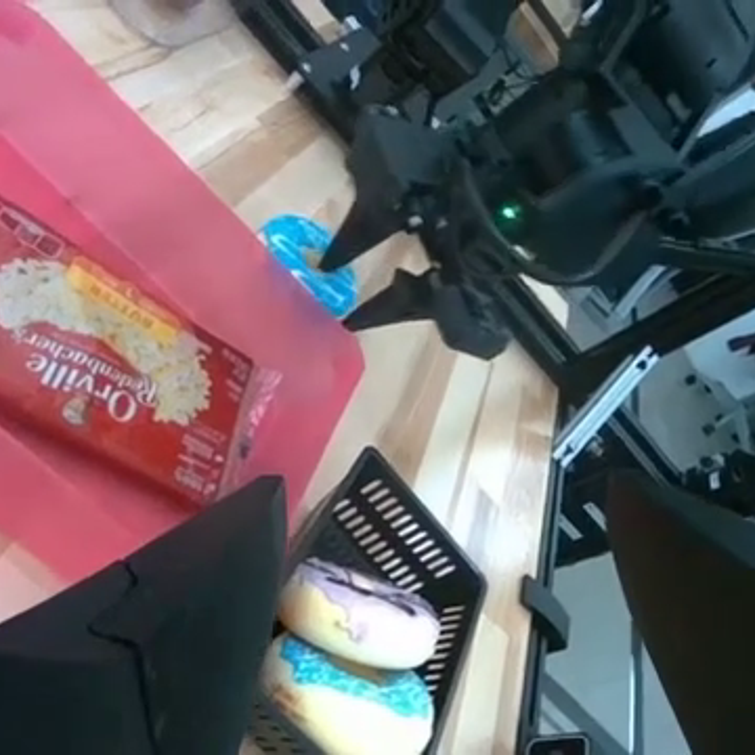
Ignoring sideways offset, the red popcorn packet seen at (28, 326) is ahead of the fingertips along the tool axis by 7.7 in.
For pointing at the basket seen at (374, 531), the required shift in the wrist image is down.
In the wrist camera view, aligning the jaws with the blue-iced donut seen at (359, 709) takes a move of 1.0 in left and 6.6 in down.
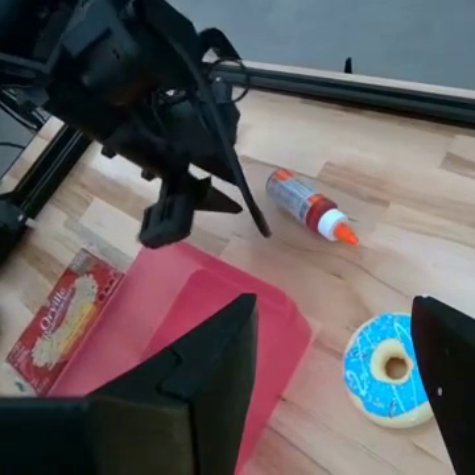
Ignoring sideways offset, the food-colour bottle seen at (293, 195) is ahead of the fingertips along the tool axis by 12.5 in.
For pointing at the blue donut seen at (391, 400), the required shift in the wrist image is down.
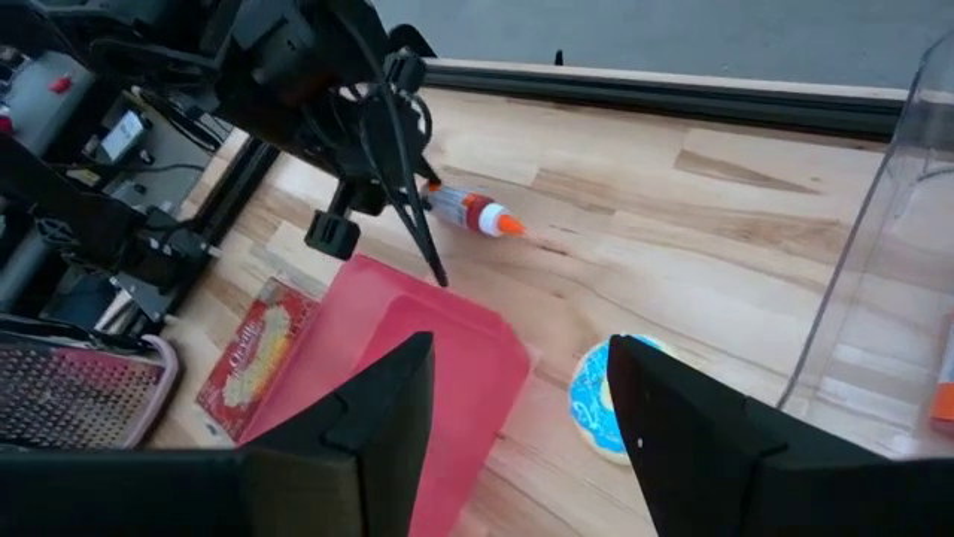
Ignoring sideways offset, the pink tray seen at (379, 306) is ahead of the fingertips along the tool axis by 13.1 in.
